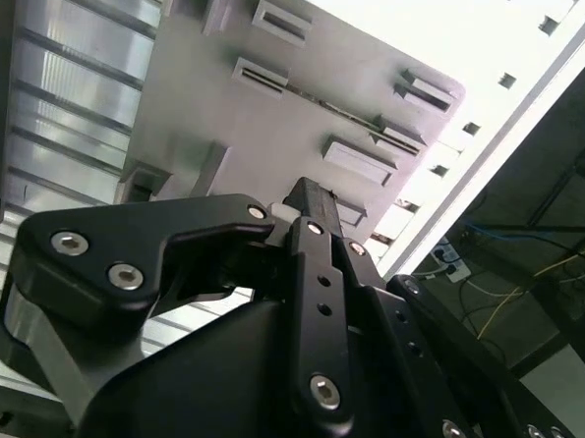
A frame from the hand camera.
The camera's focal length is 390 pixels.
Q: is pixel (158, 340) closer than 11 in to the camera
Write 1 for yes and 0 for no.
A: 0
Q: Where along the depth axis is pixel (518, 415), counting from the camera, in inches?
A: About 3.4 in from the camera.
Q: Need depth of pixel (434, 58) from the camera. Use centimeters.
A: Roughly 27.7 cm from the viewpoint.
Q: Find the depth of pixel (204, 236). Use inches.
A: About 3.8 in from the camera.
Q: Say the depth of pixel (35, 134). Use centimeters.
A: The depth is 31.0 cm.
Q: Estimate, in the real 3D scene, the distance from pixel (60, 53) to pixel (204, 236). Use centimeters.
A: They're about 26.3 cm apart.
